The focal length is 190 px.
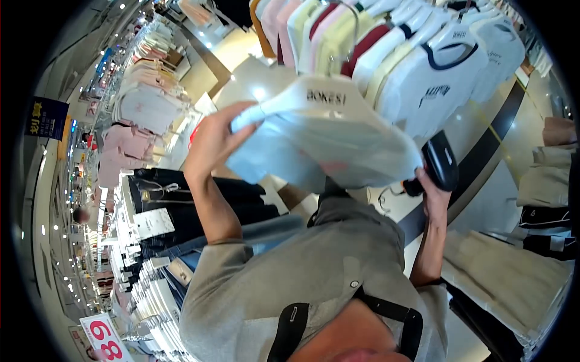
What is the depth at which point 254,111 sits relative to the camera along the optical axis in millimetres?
234

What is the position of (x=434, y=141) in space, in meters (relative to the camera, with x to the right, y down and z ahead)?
(0.200, -0.079, 0.214)

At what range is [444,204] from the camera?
0.854ft

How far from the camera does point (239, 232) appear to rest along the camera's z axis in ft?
1.31

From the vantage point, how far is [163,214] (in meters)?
0.48

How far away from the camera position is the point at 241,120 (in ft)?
0.81

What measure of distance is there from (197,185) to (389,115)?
14.21 inches

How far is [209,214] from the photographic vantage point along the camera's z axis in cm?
30.6

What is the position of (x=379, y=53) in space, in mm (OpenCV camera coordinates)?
(137, -240, 225)

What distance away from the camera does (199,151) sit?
0.759 feet

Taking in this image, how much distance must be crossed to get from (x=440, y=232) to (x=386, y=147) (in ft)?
0.68

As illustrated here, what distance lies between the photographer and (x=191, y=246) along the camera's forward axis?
0.45 meters

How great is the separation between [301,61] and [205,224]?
47.0cm

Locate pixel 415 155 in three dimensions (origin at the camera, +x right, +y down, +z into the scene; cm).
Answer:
(18.6, -6.3, 24.9)

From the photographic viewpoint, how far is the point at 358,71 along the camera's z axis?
25.7cm
